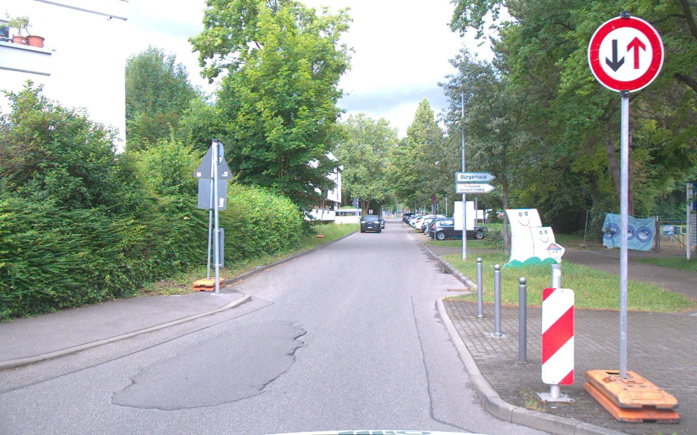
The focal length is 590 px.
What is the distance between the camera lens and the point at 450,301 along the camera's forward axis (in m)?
10.9

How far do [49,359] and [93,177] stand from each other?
14.0ft

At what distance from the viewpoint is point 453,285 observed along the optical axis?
1438 cm

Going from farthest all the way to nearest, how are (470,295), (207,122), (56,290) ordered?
(207,122) > (470,295) > (56,290)

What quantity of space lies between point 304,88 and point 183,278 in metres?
15.5

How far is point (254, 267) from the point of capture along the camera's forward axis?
54.9 feet

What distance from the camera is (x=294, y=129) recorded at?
27695 millimetres

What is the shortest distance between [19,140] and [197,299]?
3.90 meters

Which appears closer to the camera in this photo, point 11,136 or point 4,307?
point 4,307

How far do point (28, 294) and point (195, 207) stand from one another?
534 cm

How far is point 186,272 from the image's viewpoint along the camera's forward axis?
13.6 metres

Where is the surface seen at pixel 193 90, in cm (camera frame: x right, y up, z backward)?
(-950, 694, -3463)

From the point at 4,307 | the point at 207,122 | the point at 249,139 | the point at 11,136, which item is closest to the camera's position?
the point at 4,307

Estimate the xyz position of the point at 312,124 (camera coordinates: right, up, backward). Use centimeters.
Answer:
(-189, 384, -2621)

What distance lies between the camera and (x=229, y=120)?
28.6 meters

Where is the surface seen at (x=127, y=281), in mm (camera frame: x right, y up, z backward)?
(-4217, -1198, -10922)

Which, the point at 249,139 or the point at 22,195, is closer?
the point at 22,195

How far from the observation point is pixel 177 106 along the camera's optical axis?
32751 millimetres

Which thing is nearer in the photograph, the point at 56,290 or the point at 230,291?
the point at 56,290

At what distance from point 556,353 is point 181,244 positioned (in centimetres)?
1018

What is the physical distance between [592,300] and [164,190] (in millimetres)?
9346

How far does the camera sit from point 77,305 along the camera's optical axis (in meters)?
9.54

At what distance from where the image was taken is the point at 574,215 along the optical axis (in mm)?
41874
